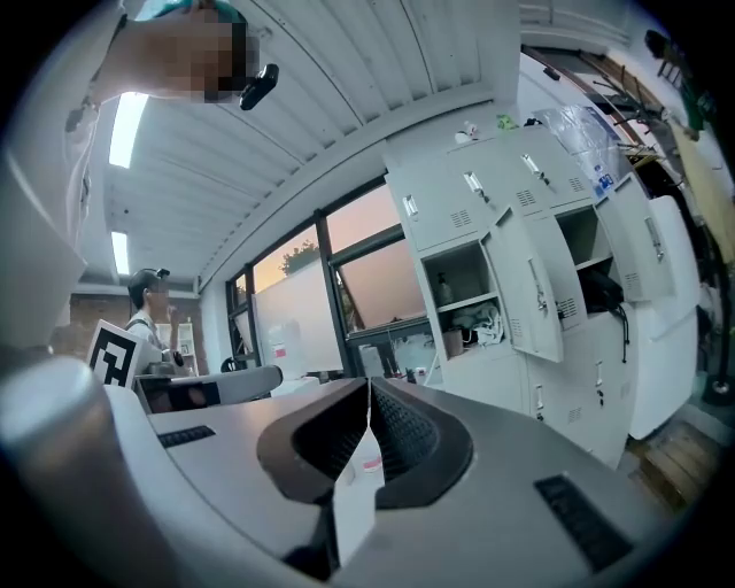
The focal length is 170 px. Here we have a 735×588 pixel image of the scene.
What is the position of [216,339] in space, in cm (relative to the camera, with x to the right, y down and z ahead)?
(-271.4, 82.2, 252.1)

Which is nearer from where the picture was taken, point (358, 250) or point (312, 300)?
point (358, 250)

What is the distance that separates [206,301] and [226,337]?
0.997 m

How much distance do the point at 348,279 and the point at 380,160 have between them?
1241mm

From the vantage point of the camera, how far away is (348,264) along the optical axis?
1.766m

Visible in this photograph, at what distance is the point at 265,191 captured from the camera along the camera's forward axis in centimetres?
172.6

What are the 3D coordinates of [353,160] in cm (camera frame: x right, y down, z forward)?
(-12.5, -127.2, 140.8)

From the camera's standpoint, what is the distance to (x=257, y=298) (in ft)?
8.081

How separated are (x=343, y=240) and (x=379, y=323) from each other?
37.60 inches

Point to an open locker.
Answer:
(482,304)

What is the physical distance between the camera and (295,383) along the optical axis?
115.2 centimetres

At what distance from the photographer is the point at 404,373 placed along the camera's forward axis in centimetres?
163.8

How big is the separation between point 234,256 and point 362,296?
2.251m

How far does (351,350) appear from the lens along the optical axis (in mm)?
1652

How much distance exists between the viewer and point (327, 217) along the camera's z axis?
6.456ft

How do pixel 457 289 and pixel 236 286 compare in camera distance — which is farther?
pixel 236 286

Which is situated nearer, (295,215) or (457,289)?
(457,289)

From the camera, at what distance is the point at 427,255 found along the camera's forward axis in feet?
2.185
